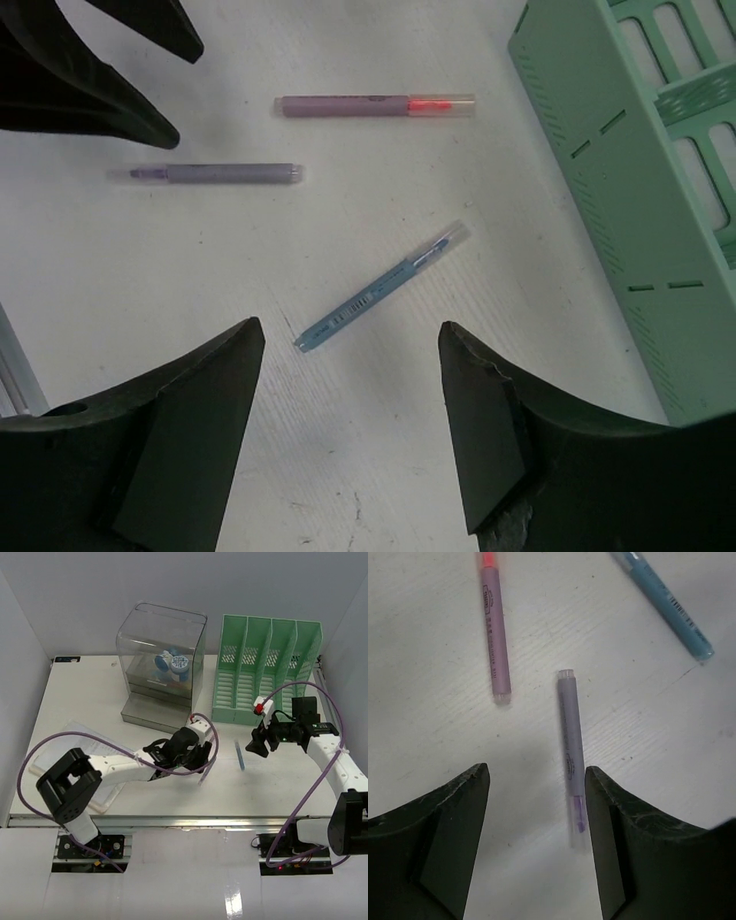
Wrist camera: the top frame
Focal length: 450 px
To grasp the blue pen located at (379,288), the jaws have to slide right.
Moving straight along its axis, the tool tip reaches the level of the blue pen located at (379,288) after 81 mm.
